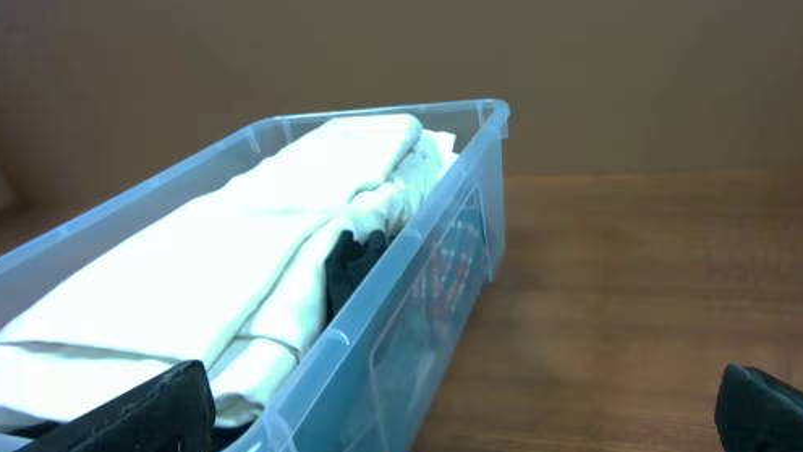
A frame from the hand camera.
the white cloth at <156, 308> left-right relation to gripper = left
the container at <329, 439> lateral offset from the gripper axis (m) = 0.057 left
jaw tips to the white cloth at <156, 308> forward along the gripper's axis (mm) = 138
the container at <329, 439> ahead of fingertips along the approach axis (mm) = 70
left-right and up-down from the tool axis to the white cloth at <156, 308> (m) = 0.159 left, 0.086 down
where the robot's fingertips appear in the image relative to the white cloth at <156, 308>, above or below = below
